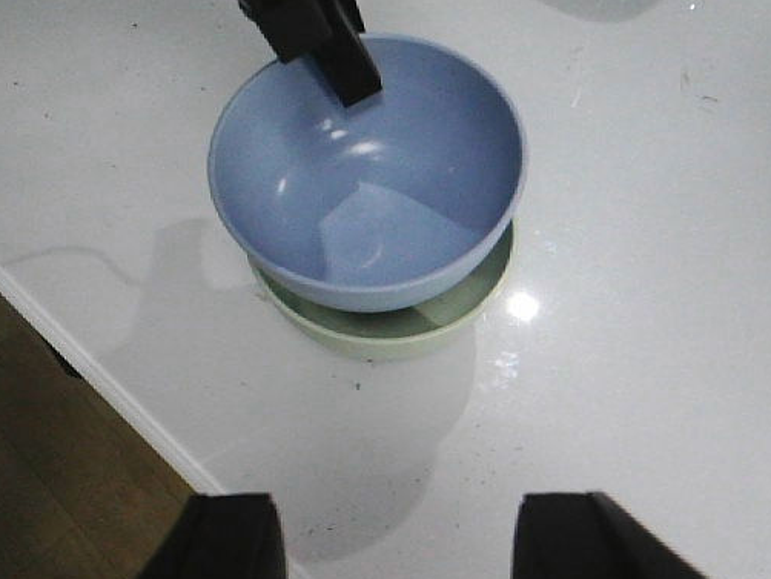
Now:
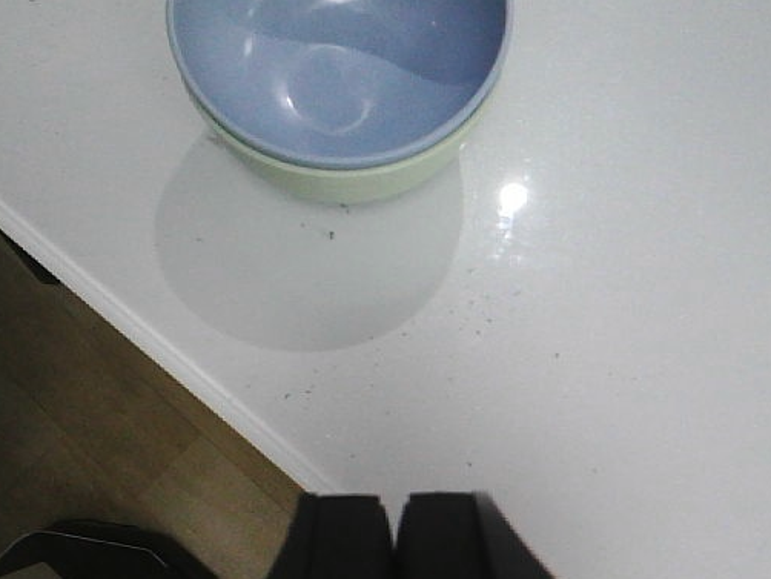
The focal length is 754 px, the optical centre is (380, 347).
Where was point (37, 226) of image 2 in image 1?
[103, 365]
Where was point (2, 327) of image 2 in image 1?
[26, 417]
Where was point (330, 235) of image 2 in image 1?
[357, 386]
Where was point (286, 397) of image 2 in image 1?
[310, 532]
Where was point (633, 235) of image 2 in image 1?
[623, 403]
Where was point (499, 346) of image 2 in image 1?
[502, 497]
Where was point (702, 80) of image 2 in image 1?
[686, 268]
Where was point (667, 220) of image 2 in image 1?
[653, 391]
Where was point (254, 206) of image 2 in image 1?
[292, 357]
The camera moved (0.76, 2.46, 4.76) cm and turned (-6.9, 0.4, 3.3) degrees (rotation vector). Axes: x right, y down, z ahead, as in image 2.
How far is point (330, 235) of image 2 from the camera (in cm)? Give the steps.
Match in image 1: (357, 386)
Lens distortion: small
With the camera's turn undone = (357, 386) rotated by (6.9, -0.4, -3.3) degrees = (351, 297)
Parallax in y = 297 - 235 = 62 px
Pixels from centre = 297 - 347 = -50 px
Depth = (focal length * move down - pixels from centre * move ahead) / parallax = (754 * 2.46 - (-50) * 4.76) / 62 = (1854.84 - (-238)) / 62 = 2092.84 / 62 = 33.8 cm
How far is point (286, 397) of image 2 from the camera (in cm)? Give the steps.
Match in image 1: (310, 532)
Lens distortion: small
With the camera's turn undone = (310, 532) rotated by (6.9, -0.4, -3.3) degrees = (314, 442)
Parallax in y = 442 - 397 = 45 px
Pixels from centre = 442 - 347 = 95 px
Depth = (focal length * move down - pixels from centre * move ahead) / parallax = (754 * 2.46 - 95 * 4.76) / 45 = (1854.84 - 452.2) / 45 = 1402.64 / 45 = 31.2 cm
